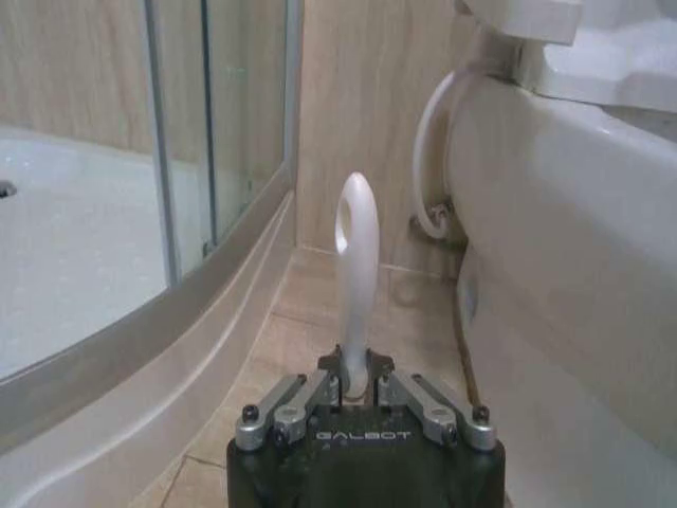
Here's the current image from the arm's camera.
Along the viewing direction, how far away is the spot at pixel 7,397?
33.7 centimetres.

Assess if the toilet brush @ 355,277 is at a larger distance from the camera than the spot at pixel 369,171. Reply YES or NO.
NO.

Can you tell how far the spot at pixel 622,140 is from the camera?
28.3 centimetres.

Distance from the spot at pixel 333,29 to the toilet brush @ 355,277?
73.2 centimetres.

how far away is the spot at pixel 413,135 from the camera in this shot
83.1 centimetres.

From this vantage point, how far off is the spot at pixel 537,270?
40.0 centimetres.

